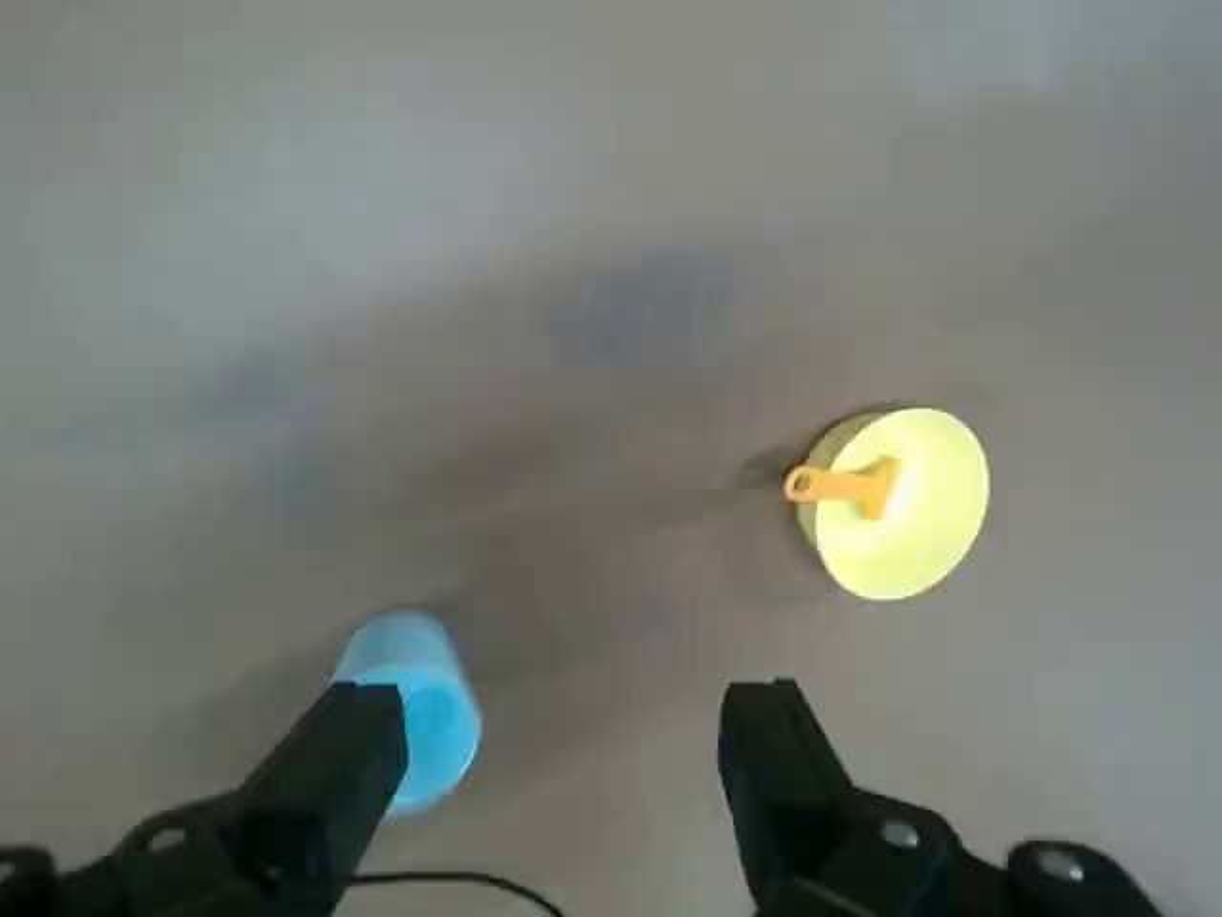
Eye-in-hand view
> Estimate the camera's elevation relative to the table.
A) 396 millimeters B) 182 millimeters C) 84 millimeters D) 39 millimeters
A
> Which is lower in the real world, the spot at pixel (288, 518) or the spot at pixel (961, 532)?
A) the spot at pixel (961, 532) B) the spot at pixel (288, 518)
B
